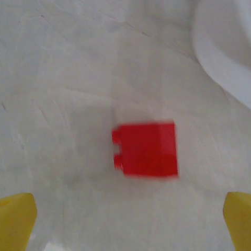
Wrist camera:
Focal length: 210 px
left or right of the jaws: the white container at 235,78 right
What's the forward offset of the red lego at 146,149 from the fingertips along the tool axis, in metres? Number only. 0.031
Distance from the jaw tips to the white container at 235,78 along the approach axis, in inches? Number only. 3.1
